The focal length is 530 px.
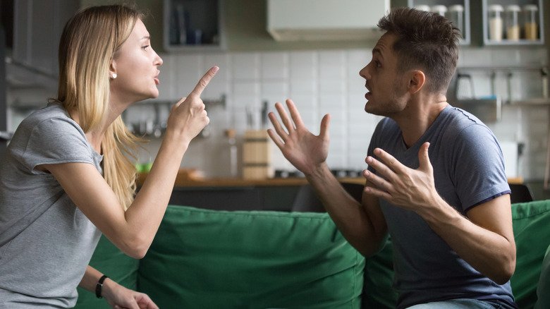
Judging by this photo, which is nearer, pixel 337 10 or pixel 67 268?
pixel 67 268

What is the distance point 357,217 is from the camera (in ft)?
5.35

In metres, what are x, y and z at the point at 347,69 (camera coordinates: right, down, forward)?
(0.63, -0.75, 4.62)

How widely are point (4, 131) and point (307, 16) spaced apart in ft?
7.70

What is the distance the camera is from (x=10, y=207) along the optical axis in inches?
50.1

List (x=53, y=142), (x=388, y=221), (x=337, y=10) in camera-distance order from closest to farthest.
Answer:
(x=53, y=142) < (x=388, y=221) < (x=337, y=10)

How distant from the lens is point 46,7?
13.4 feet

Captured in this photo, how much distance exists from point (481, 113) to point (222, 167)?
222 centimetres

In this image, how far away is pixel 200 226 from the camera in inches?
70.7

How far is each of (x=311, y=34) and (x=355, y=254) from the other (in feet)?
9.87

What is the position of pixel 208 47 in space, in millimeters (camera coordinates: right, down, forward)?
(-574, -920, 4535)

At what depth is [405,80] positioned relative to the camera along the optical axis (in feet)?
5.16

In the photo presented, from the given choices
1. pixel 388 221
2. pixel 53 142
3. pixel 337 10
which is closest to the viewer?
pixel 53 142

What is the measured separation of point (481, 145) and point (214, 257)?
913mm

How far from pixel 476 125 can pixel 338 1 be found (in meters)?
2.96

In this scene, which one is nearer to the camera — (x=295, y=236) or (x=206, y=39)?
(x=295, y=236)

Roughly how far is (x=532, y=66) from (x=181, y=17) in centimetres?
302

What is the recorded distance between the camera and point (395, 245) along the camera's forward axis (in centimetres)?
154

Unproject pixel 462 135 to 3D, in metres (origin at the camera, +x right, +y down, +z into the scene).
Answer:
(0.49, -0.05, 1.37)

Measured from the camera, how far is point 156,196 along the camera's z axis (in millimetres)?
1224

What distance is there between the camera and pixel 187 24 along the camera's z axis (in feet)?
15.2

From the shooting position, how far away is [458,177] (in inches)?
53.1

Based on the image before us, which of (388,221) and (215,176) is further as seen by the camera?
(215,176)
